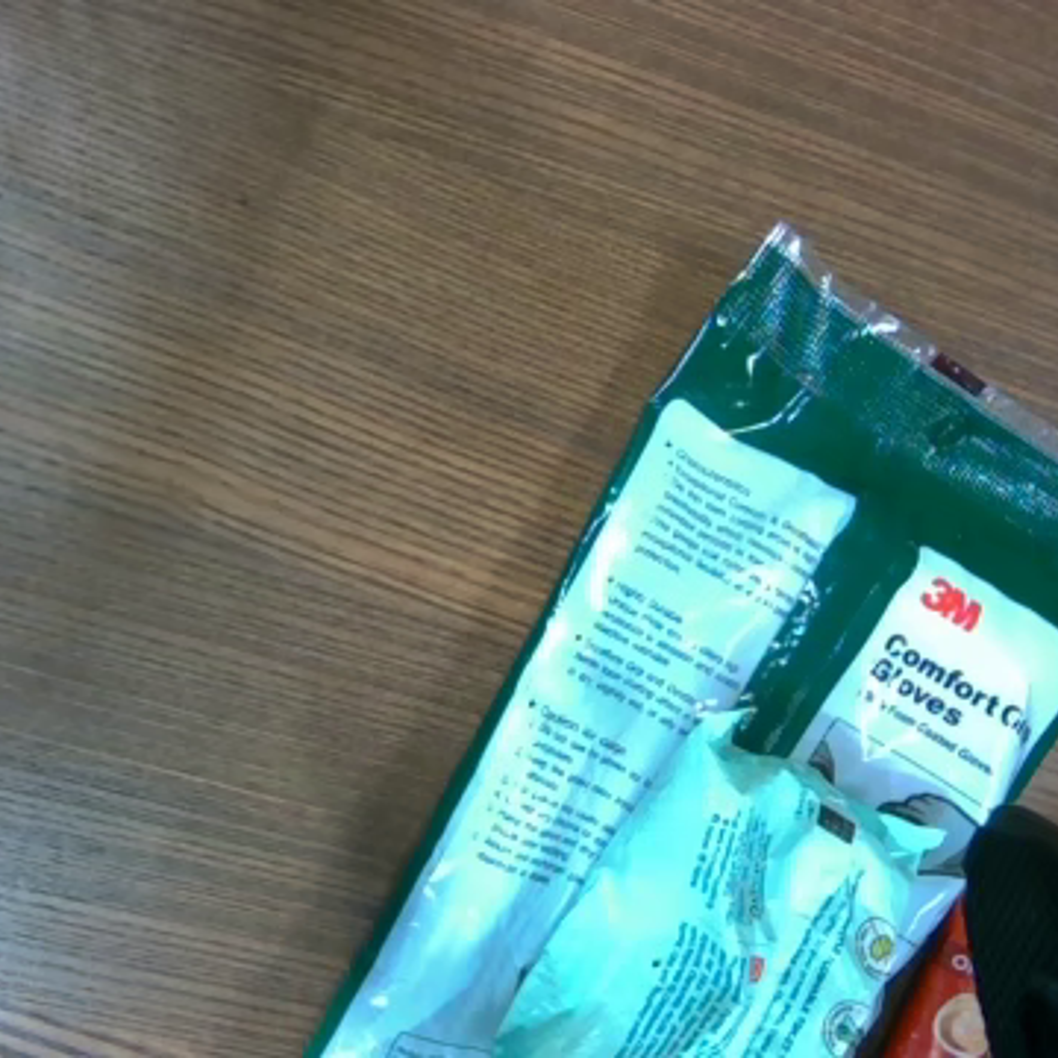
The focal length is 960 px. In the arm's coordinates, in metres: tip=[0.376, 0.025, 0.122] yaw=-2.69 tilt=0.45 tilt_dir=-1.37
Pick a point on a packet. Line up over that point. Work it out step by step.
Packet: pixel (862, 556)
Going straight down, the gripper lands at: (396, 657)
Error right in the picture: about 0.111 m
Error up in the picture: about 0.025 m
Picture right, in the arm's axes = (cos(yaw), sin(yaw)) = (cos(-2.69), sin(-2.69)) = (-0.900, -0.436)
Picture up, in the arm's axes = (-sin(yaw), cos(yaw)) = (0.436, -0.900)
Move = error right * picture right + error up * picture up = 0.111 * (-0.900, -0.436) + 0.025 * (0.436, -0.900) = (-0.089, -0.071) m
Goal = tip + move = (0.376, 0.025) + (-0.089, -0.071) = (0.287, -0.046) m
Distance to move = sqrt((-0.089)^2 + (-0.071)^2) = 0.114 m
Lined up already (within 0.02 m)? 0.114 >= 0.02, so no
